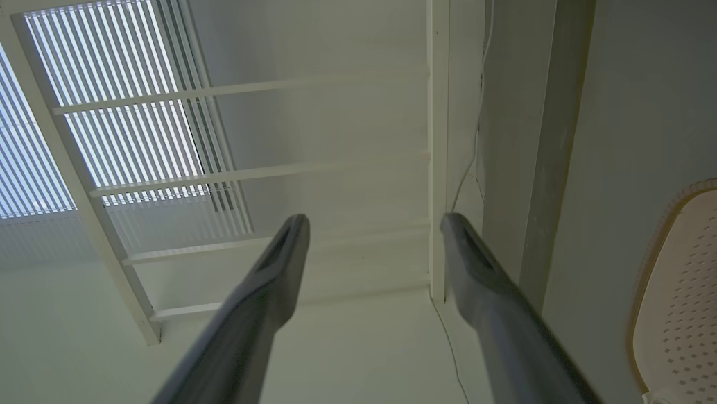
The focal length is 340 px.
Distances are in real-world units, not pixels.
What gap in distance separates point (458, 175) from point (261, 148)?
1.942ft

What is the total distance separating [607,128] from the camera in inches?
21.71

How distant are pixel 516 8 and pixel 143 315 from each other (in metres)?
1.172

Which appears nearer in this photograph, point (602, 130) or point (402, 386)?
point (602, 130)

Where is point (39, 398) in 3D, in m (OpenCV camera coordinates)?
(-0.911, 0.560, 0.934)

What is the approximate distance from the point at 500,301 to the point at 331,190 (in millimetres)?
982

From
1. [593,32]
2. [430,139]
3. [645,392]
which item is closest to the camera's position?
[645,392]

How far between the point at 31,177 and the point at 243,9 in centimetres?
85.3

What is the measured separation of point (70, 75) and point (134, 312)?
0.619 m

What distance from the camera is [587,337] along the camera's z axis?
0.677 m

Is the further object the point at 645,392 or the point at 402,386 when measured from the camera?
the point at 402,386

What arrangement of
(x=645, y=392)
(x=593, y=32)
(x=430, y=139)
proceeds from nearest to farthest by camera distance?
(x=645, y=392), (x=593, y=32), (x=430, y=139)

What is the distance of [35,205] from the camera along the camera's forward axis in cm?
106.8

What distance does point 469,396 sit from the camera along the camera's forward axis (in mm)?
903

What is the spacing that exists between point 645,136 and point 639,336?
28.7 centimetres

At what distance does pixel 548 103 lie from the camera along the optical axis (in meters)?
0.605

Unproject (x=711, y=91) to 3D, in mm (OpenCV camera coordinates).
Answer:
(422, -132, 379)

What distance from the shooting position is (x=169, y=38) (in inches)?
30.06

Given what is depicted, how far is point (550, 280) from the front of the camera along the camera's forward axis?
0.786 metres

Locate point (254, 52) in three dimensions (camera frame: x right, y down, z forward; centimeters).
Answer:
(-26.9, -38.8, 87.5)

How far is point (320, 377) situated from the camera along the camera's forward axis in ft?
3.042

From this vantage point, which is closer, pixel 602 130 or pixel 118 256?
pixel 602 130

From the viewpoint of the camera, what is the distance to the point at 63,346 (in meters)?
0.989
